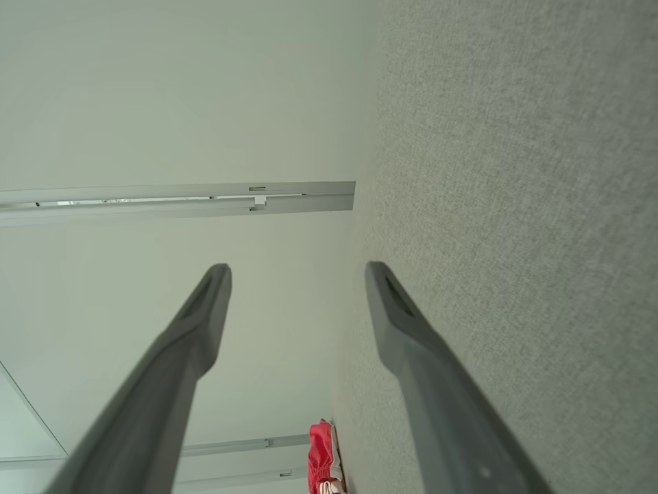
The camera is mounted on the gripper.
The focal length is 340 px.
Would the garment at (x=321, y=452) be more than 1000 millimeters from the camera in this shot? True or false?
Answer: false
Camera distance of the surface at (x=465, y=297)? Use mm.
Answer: I'd estimate 204 millimeters.
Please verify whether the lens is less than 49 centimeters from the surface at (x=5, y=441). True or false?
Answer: false
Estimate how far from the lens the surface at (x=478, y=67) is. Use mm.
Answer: Around 184 millimeters.
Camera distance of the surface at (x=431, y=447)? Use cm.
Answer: It's 6.6 centimeters away.
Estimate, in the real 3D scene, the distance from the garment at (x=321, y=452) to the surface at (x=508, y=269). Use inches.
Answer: I'd say 21.6 inches.
